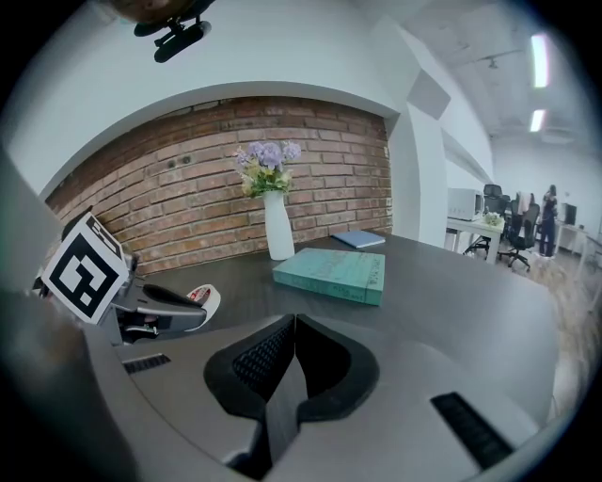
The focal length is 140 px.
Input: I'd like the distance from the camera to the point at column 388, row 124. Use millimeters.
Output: 615 mm.
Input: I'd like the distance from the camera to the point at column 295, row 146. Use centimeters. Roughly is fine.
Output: 36 cm.
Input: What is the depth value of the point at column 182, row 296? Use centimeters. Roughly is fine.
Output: 18 cm.
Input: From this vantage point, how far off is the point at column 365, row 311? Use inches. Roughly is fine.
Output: 9 in.
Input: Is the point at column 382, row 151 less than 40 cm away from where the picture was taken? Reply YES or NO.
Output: NO.
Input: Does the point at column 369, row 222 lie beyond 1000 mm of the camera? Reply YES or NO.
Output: NO.
